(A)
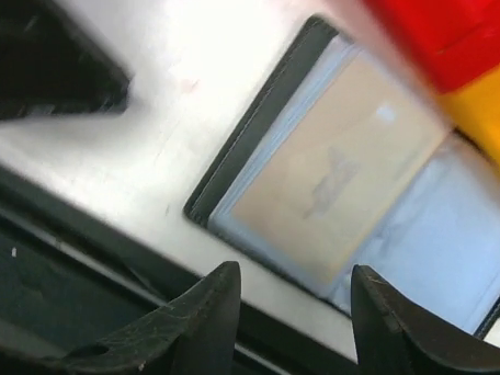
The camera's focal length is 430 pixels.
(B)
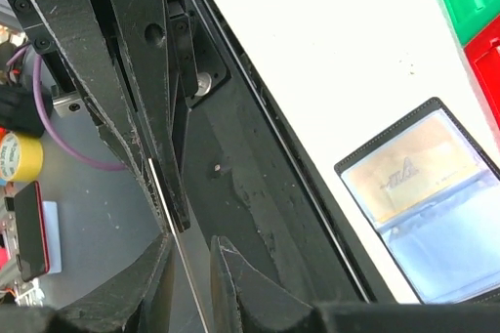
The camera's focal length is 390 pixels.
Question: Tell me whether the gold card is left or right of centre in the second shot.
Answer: Right

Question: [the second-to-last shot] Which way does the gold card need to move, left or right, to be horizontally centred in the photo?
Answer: Left

